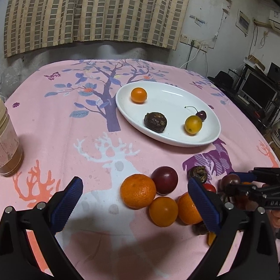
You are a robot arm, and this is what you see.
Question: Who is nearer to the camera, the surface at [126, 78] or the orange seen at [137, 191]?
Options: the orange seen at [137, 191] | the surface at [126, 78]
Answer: the orange seen at [137, 191]

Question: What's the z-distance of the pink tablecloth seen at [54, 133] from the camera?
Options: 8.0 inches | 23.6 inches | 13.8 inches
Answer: 8.0 inches

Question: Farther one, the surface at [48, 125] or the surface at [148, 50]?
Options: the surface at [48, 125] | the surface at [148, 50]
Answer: the surface at [148, 50]

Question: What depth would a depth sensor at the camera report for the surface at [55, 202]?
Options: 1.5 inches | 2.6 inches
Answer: 2.6 inches

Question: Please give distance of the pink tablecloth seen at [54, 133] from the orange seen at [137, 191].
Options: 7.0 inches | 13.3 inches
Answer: 7.0 inches

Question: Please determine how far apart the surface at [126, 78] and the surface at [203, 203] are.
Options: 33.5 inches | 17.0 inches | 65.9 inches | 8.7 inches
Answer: 17.0 inches

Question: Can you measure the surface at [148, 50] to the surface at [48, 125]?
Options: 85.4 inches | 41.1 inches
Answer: 41.1 inches

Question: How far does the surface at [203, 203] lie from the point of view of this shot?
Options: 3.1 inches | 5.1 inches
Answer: 3.1 inches

